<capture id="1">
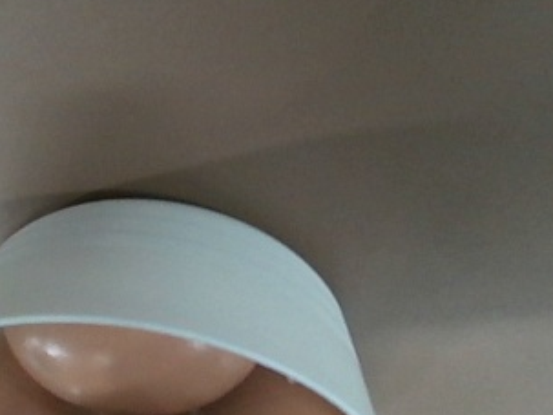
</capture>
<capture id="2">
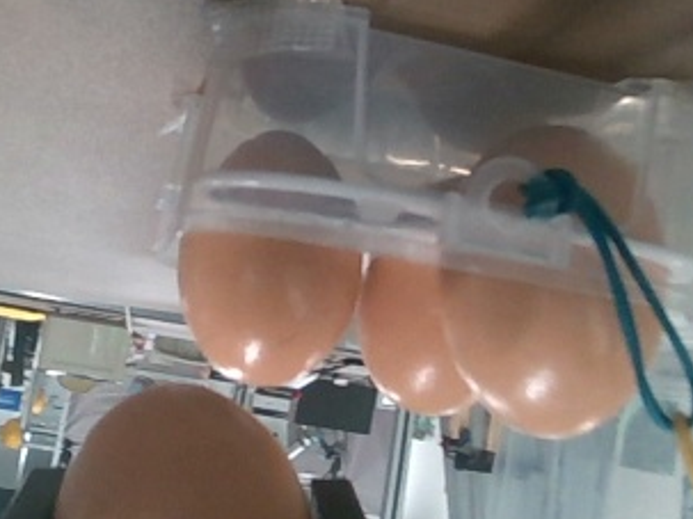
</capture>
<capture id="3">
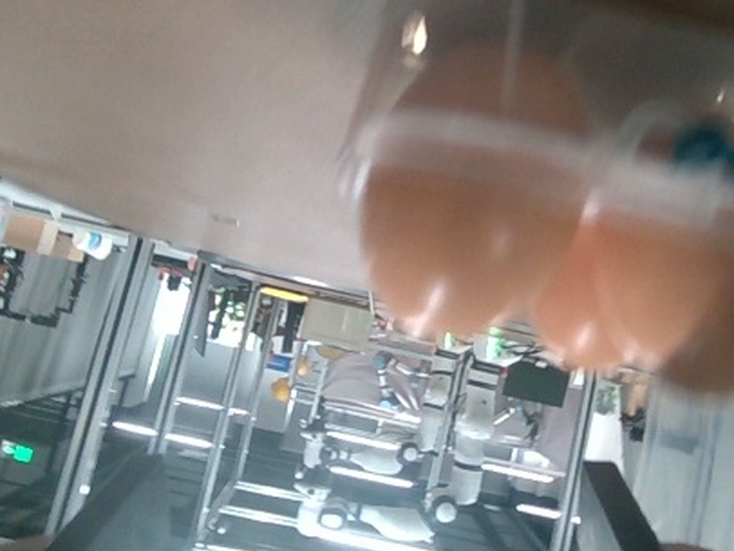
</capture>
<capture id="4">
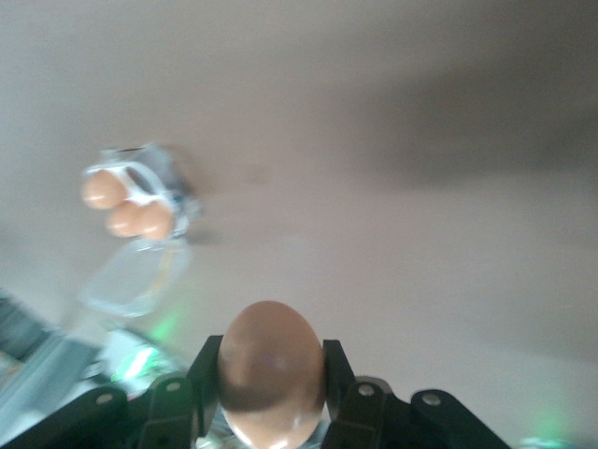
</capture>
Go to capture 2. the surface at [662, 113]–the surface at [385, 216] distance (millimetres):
54
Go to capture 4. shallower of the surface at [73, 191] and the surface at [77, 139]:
surface at [77, 139]
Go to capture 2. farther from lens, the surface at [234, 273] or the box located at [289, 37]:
surface at [234, 273]
